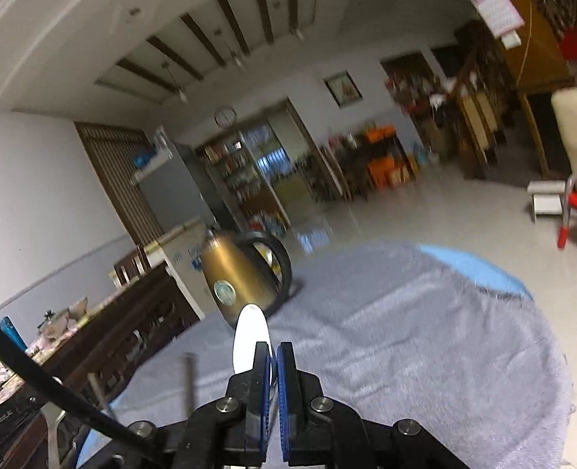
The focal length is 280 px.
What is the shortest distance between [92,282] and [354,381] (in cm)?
211.9

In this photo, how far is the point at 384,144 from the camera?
12.789 ft

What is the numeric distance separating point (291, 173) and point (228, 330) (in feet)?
15.042

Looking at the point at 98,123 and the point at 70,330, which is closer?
the point at 70,330

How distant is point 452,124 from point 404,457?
338.7cm

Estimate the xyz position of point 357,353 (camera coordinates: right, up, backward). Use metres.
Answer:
(0.100, -0.163, -0.359)

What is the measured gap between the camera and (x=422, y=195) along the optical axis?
9.676 ft

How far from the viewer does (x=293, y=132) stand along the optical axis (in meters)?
4.799

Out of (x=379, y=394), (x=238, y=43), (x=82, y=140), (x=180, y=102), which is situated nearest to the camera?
(x=379, y=394)

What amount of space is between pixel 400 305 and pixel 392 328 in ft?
0.173

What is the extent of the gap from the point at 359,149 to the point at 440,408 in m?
4.045

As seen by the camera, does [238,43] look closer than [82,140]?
No

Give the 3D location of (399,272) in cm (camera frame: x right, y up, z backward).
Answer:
(21.4, -6.9, -50.7)

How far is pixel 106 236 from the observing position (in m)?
2.137

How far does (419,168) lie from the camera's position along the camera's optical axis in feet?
13.947

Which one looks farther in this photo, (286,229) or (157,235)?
(286,229)

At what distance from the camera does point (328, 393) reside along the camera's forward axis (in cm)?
31.0

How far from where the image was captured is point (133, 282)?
874mm

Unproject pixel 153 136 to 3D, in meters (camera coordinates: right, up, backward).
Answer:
(-2.094, 1.628, -3.903)

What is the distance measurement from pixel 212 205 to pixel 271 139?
224.2 centimetres

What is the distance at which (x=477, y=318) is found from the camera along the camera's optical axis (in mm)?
294

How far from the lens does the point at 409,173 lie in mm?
3935

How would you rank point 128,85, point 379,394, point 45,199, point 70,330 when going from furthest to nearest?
point 128,85 → point 45,199 → point 70,330 → point 379,394
